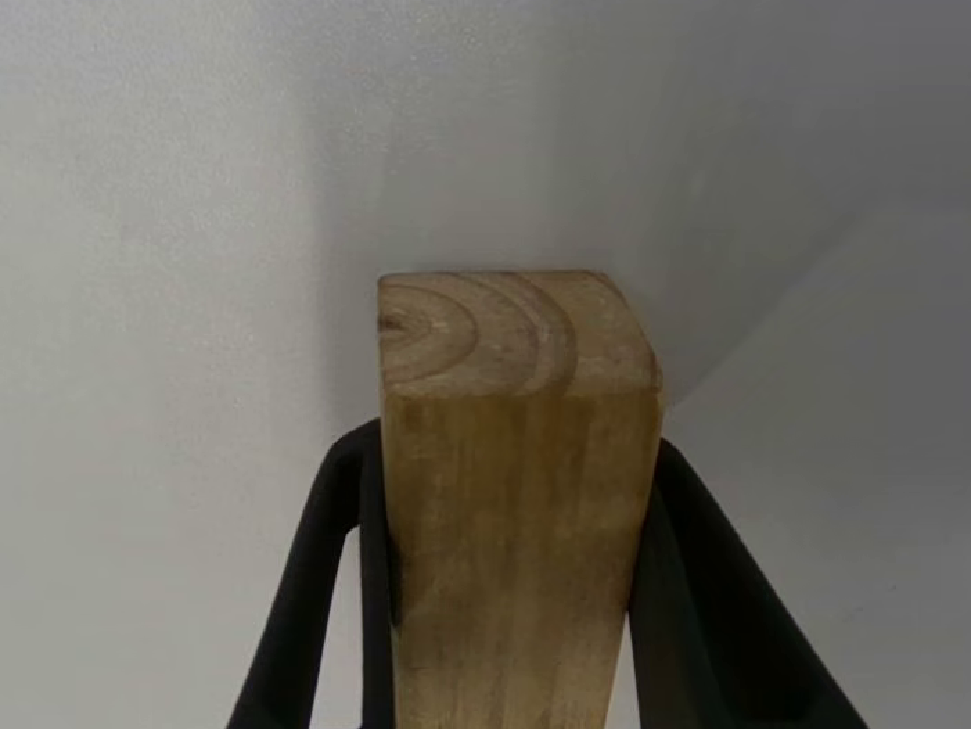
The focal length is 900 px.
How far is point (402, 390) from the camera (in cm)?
8.2
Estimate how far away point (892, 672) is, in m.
0.142
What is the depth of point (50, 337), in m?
0.131
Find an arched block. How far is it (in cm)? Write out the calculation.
Position in the image: (515, 535)
Endpoints: (389, 518), (646, 512)
Apparent size = √((646 - 389)² + (518 - 512)²) = 257 px
Real size ≈ 2.6 cm
Depth = focal length × real size / apparent size = 900 × 2.6 / 257 = 9.1 cm
